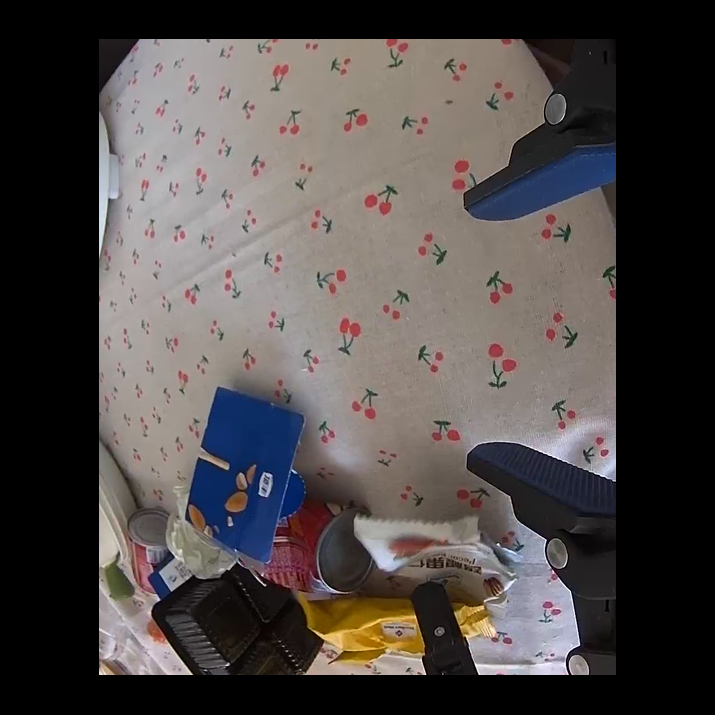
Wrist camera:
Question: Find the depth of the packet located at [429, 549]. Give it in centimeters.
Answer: 18.0 cm

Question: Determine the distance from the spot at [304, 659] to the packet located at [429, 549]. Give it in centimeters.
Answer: 16.8 cm

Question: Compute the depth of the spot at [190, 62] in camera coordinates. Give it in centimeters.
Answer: 21.2 cm

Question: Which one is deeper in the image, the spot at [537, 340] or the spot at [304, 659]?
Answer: the spot at [304, 659]

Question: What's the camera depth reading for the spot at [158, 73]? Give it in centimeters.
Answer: 22.5 cm

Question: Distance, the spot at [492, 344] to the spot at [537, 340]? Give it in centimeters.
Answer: 1.9 cm

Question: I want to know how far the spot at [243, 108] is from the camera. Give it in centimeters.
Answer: 19.8 cm

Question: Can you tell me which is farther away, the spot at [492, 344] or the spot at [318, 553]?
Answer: the spot at [318, 553]

